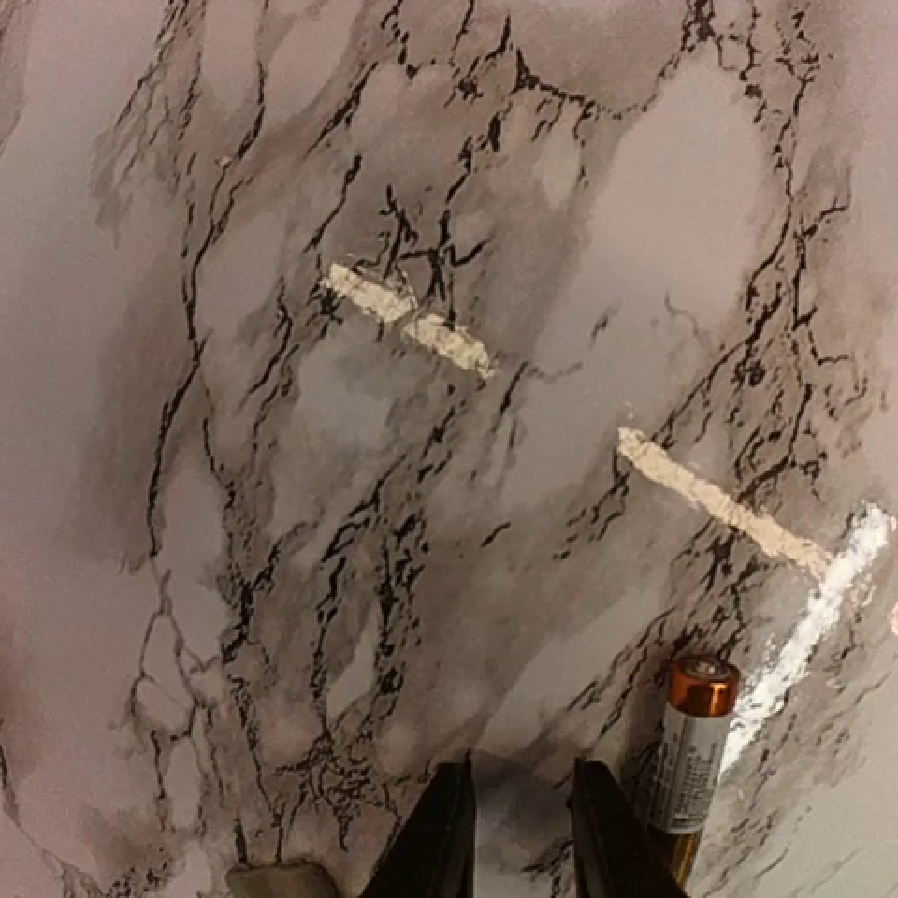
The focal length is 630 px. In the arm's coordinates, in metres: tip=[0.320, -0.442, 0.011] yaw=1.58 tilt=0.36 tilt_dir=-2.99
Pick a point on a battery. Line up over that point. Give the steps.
Battery: at (702, 691)
Where the gripper would land: (524, 783)
Error right in the picture ≈ 0.026 m
Error up in the picture ≈ 0.020 m
Picture right, in the arm's axes = (cos(yaw), sin(yaw)) = (cos(1.58), sin(1.58)) = (-0.009, 1.000)
Picture up, in the arm's axes = (-sin(yaw), cos(yaw)) = (-1.000, -0.009)
Move = error right * picture right + error up * picture up = 0.026 * (-0.009, 1.000) + 0.020 * (-1.000, -0.009) = (-0.020, 0.026) m
New position = tip + move = (0.320, -0.442) + (-0.020, 0.026) = (0.300, -0.416) m
Length of the move = sqrt((-0.020)^2 + 0.026^2) = 0.033 m
Lined up to begin with (within 0.02 m)? 0.033 >= 0.02, so no
